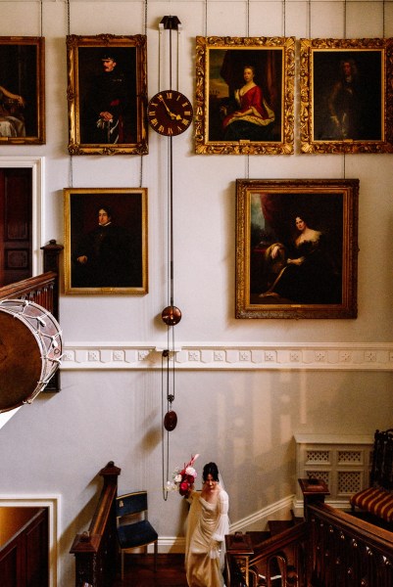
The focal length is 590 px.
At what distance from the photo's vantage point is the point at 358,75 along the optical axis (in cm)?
720

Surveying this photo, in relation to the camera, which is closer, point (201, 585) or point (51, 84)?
point (201, 585)

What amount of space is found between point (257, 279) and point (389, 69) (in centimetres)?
301

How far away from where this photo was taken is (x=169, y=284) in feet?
24.3

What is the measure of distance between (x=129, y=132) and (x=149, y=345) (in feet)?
8.73

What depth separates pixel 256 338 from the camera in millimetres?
7453

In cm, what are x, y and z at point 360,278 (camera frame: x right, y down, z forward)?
(206, -19, 739)

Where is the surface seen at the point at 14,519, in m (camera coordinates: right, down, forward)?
(-2.47, 3.07, 7.99)

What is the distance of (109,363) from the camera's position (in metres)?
7.43

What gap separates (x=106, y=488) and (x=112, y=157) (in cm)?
408

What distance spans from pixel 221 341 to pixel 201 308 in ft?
1.61

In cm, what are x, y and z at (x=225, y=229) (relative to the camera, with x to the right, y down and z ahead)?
(37, -80, 738)

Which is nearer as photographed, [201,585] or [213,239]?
[201,585]

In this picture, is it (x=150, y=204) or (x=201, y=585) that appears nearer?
(x=201, y=585)

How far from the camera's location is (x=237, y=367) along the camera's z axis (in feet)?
24.4

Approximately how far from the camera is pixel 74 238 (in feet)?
24.1

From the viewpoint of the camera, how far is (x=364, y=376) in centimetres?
745

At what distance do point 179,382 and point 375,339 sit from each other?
2530 mm

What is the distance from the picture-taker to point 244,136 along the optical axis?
23.9ft

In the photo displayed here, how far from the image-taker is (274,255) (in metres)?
7.35

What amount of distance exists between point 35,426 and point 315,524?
386 cm
